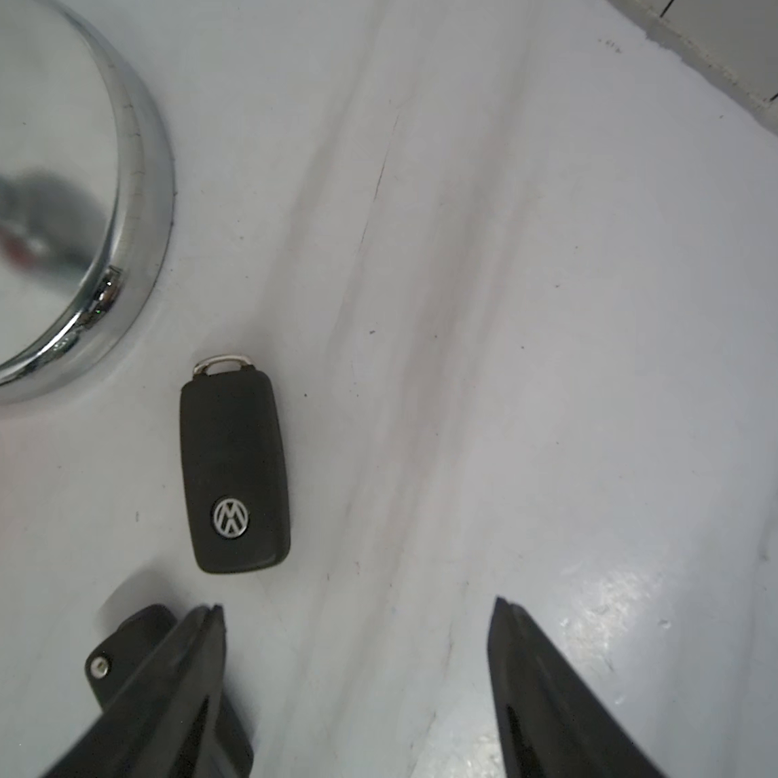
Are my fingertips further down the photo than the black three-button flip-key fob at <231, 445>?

Yes.

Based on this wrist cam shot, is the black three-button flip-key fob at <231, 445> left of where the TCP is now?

yes

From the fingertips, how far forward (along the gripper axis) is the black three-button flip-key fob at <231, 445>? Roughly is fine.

I'd say 7 centimetres.

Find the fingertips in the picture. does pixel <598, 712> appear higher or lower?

Pixel <598, 712> is lower in the picture.

